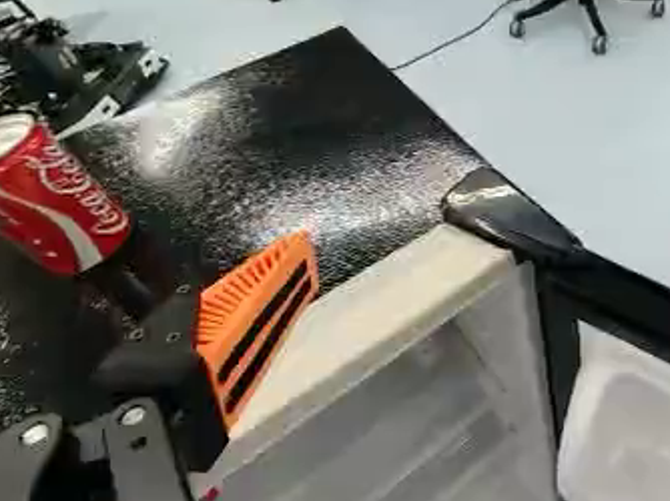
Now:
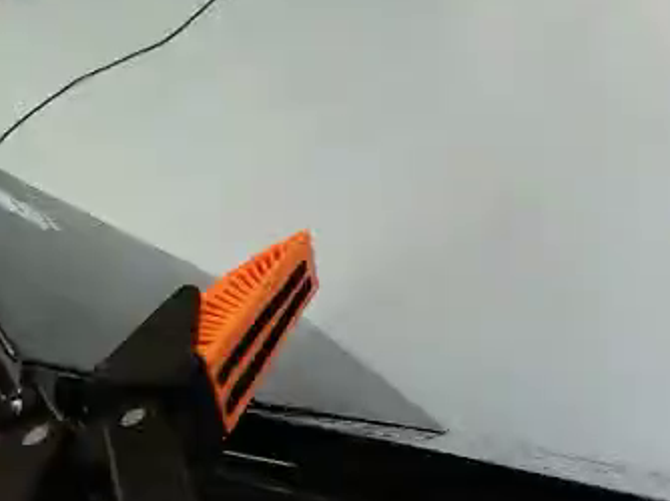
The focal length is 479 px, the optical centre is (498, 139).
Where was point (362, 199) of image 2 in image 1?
hidden
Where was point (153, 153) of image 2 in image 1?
hidden
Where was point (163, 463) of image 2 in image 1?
on the gripper
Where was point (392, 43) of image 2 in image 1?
[585, 122]
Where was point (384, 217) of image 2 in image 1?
hidden
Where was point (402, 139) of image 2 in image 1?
[578, 207]
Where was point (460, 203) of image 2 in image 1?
hidden
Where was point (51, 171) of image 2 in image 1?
hidden
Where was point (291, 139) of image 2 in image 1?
hidden
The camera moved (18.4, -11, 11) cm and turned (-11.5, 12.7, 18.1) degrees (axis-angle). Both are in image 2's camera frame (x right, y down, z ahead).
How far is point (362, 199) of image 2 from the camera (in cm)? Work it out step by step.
In image 1: hidden, so can't triangulate
Estimated depth ≈ 118.0 cm
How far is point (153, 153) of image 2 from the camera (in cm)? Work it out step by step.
In image 1: hidden, so can't triangulate
Estimated depth ≈ 137.3 cm
